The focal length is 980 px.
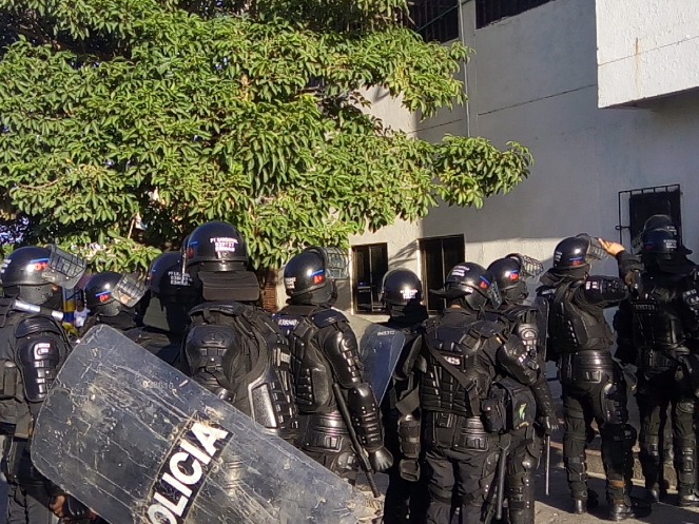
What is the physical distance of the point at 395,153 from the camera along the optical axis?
1087 cm

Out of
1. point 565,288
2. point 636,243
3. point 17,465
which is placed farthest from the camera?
point 636,243

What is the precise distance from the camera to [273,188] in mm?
9766

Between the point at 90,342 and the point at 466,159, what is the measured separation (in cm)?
810

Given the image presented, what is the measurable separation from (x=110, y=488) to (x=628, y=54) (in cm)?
726

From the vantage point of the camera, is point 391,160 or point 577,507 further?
point 391,160

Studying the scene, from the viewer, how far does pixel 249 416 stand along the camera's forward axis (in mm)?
3603

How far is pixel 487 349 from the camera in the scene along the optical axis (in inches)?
207

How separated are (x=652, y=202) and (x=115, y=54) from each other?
593cm

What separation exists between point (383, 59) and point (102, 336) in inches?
296

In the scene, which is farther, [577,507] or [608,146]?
[608,146]

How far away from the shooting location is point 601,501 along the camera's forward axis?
7427 mm

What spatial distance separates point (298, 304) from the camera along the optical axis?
5321mm

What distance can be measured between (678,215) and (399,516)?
5.15 metres

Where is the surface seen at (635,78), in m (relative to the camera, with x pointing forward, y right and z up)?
(9.17, 2.61, 1.68)

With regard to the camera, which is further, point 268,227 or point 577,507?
point 268,227

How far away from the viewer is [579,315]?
6.67 metres

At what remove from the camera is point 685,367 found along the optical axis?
6.64m

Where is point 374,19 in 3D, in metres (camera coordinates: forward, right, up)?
(11.27, 0.28, 2.76)

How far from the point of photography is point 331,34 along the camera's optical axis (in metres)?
10.6

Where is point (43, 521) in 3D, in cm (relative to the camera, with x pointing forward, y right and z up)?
(442, -141, -120)

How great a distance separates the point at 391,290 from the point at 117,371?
2968 mm

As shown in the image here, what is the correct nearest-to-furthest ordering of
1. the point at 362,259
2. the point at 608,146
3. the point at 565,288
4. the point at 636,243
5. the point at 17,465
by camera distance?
the point at 17,465 → the point at 565,288 → the point at 636,243 → the point at 608,146 → the point at 362,259
